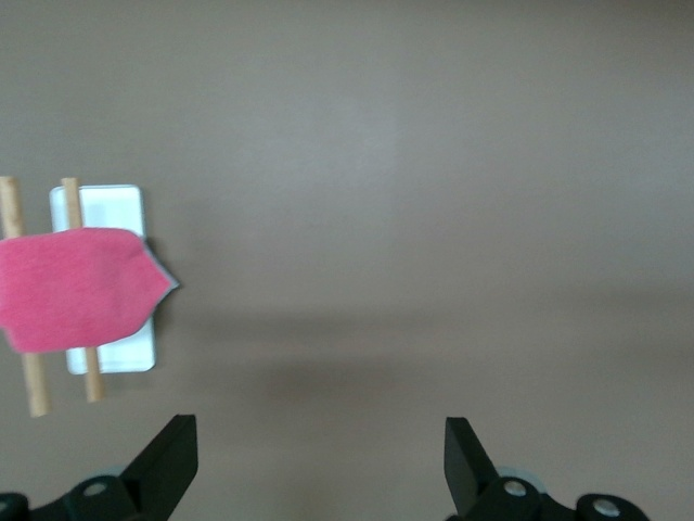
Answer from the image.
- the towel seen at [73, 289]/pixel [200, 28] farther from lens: pixel [200, 28]
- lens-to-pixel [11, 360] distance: 55 cm
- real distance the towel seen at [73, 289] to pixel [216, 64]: 31 cm
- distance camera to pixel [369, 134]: 54 cm
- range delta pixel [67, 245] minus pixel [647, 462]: -19 cm
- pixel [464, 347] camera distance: 58 cm
